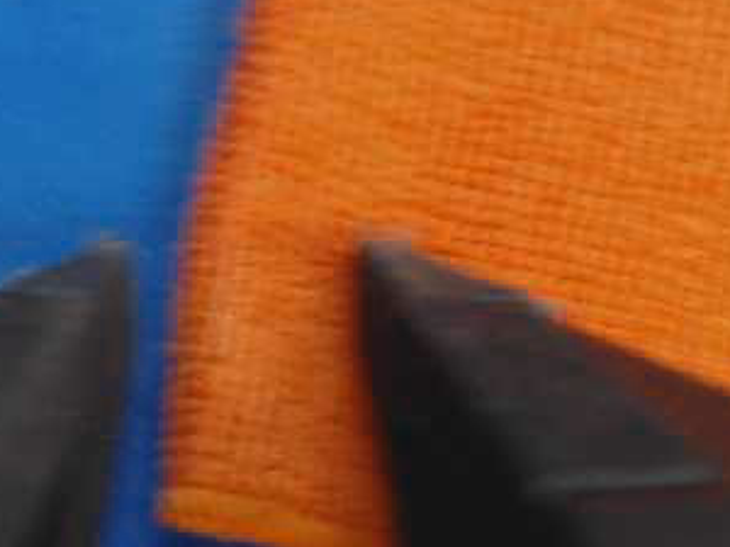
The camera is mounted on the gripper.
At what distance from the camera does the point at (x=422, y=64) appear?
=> ~7 inches
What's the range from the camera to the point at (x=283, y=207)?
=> ~7 inches
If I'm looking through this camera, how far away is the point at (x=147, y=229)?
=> ~7 inches
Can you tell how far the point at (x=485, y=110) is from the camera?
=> ~7 inches
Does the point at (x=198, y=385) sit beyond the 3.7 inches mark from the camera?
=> yes
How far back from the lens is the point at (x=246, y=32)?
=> ~7 inches
